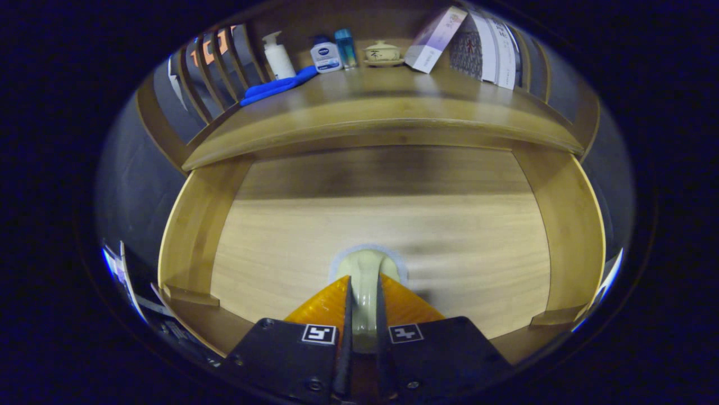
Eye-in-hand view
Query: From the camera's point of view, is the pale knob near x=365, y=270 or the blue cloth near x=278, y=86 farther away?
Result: The blue cloth.
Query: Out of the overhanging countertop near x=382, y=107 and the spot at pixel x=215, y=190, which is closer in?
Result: The overhanging countertop near x=382, y=107.
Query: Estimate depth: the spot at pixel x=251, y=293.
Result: 17 cm.
